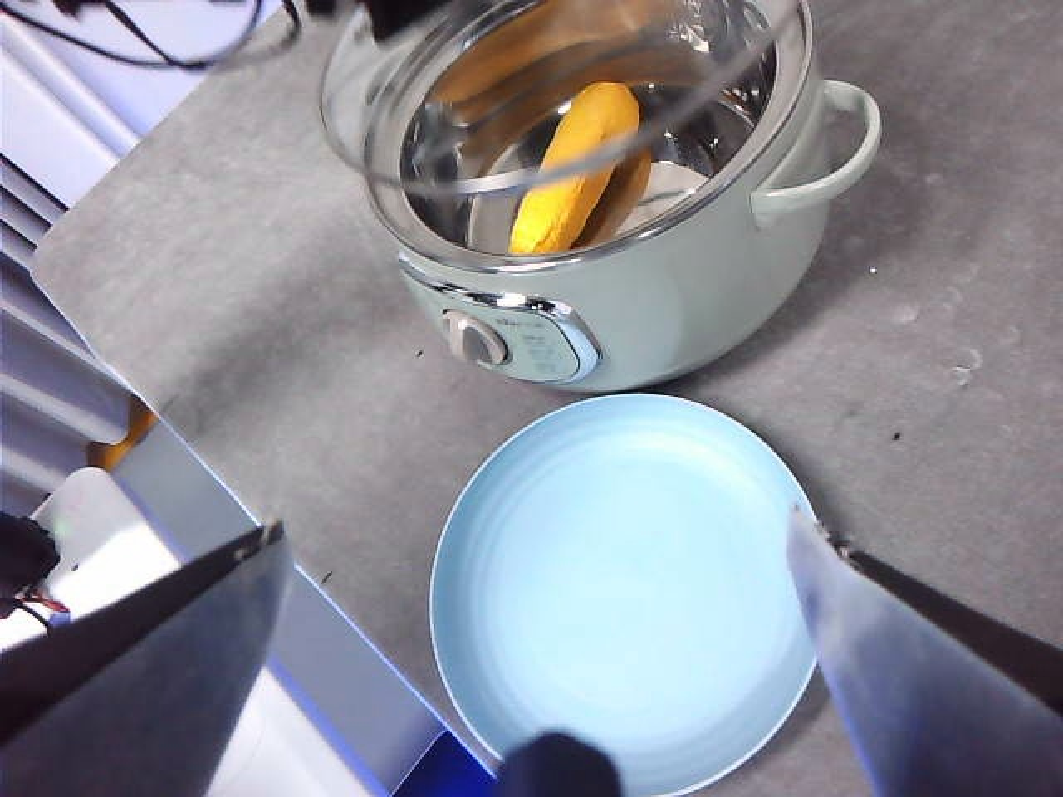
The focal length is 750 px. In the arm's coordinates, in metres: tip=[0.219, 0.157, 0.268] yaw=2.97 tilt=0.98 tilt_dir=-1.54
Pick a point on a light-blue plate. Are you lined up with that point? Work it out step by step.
Light-blue plate: pixel (615, 598)
Going straight down, the gripper lands at: (701, 751)
Error right in the picture ≈ -0.036 m
Error up in the picture ≈ 0.073 m
Picture right, in the arm's axes = (cos(yaw), sin(yaw)) = (cos(2.97), sin(2.97)) = (-0.985, 0.171)
Picture up, in the arm's axes = (-sin(yaw), cos(yaw)) = (-0.171, -0.985)
Move = error right * picture right + error up * picture up = -0.036 * (-0.985, 0.171) + 0.073 * (-0.171, -0.985) = (0.023, -0.078) m
Goal = tip + move = (0.219, 0.157) + (0.023, -0.078) = (0.242, 0.079) m
Distance to move = sqrt(0.023^2 + (-0.078)^2) = 0.081 m
Lined up (within 0.02 m)? 0.081 >= 0.02, so no
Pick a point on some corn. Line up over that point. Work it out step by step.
Corn: pixel (552, 216)
Going straight down, the gripper lands at: (701, 751)
Error right in the picture ≈ -0.043 m
Error up in the picture ≈ 0.258 m
Picture right, in the arm's axes = (cos(yaw), sin(yaw)) = (cos(2.97), sin(2.97)) = (-0.985, 0.171)
Picture up, in the arm's axes = (-sin(yaw), cos(yaw)) = (-0.171, -0.985)
Move = error right * picture right + error up * picture up = -0.043 * (-0.985, 0.171) + 0.258 * (-0.171, -0.985) = (-0.002, -0.261) m
Goal = tip + move = (0.219, 0.157) + (-0.002, -0.261) = (0.217, -0.104) m
Distance to move = sqrt((-0.002)^2 + (-0.261)^2) = 0.261 m
Already lined up (within 0.02 m)? 0.261 >= 0.02, so no
